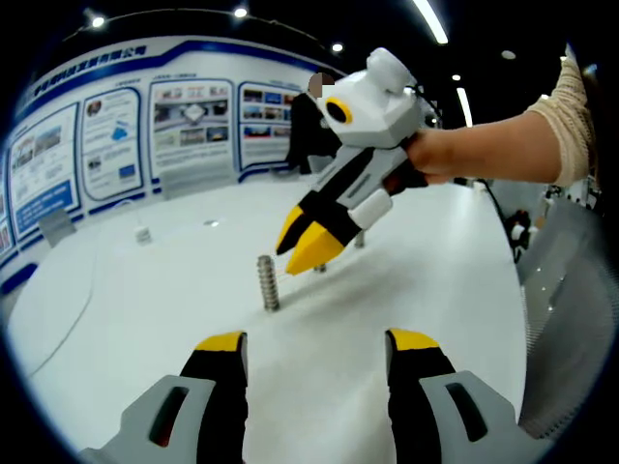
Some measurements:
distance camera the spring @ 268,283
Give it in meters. 0.179m
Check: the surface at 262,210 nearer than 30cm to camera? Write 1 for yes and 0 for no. 0
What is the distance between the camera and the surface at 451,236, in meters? 0.356m
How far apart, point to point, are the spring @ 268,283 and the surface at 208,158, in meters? 2.105m
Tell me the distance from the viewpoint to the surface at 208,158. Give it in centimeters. 180.1cm
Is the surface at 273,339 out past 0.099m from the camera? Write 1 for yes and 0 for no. 1
